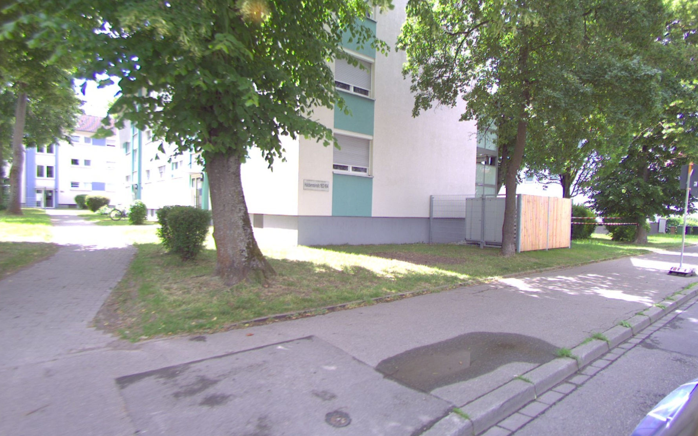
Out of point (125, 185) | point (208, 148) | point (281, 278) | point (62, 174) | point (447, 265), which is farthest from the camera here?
point (62, 174)

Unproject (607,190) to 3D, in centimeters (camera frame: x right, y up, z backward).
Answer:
(1467, 149, -2229)

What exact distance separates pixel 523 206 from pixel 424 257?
4.68 meters

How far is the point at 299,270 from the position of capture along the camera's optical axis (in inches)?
305

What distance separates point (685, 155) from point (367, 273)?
2107cm

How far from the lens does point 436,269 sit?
8.81 meters

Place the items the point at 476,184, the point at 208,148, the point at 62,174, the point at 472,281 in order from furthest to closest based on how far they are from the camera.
the point at 62,174 > the point at 476,184 > the point at 472,281 > the point at 208,148

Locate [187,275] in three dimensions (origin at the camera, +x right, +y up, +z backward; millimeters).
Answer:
(-2832, -970, -6844)

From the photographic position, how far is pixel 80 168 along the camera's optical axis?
46.2 m

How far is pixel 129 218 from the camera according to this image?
18.2 m

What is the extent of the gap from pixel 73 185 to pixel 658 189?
55.1 m

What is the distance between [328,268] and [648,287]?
677 cm

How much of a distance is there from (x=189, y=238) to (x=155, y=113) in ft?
13.0

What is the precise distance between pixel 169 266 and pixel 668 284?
35.8ft

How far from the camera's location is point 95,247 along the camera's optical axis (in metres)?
10.5

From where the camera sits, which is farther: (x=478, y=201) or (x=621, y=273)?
(x=478, y=201)

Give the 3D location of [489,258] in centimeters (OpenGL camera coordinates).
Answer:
(402, -111, -1120)

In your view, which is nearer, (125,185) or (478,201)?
(478,201)

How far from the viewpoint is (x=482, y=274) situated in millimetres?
8516

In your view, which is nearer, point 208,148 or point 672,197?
point 208,148

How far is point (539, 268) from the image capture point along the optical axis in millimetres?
10024

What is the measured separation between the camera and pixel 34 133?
94.8ft

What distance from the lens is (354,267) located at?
339 inches
